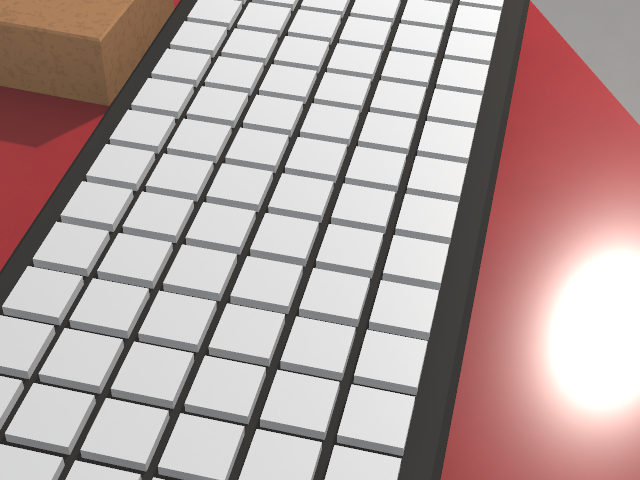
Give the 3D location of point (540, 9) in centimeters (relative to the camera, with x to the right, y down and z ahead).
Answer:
(42.1, -44.0, 205.3)

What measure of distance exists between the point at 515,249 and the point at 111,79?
15.2 centimetres

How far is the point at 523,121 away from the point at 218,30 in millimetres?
114

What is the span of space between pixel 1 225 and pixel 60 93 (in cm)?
6.7

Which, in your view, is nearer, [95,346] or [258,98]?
[95,346]

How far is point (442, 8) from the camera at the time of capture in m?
0.40

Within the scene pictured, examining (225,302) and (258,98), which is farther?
(258,98)

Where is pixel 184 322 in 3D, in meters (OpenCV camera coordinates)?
(-0.035, 0.022, 0.281)

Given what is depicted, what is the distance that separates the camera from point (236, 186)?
0.32 meters

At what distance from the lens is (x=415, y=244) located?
30.5 cm

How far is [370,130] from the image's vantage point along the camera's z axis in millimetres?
344

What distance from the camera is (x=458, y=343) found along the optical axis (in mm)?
281

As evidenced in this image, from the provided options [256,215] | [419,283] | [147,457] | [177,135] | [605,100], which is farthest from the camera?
[605,100]

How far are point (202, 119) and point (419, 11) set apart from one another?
0.10 m

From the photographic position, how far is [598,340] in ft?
1.00

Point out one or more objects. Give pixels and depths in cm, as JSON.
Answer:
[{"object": "keyboard", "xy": [264, 249], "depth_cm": 30.2}]

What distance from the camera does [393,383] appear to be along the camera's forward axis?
267 millimetres

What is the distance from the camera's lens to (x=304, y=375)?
0.27m
